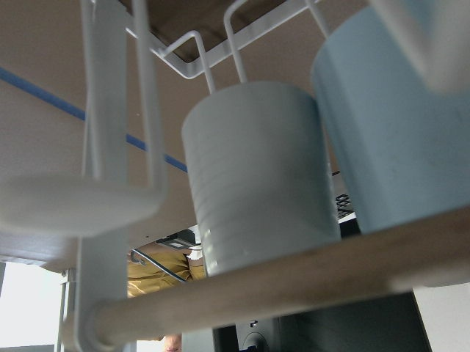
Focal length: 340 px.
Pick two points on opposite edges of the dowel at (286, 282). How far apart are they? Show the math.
Real size ≈ 1.3 cm
Edge pixels: (280, 259), (294, 312)
Size in pixels = √((294 - 280)² + (312 - 259)²) = 55 px
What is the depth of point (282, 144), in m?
0.130
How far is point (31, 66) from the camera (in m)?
0.220
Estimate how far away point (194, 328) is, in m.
0.091
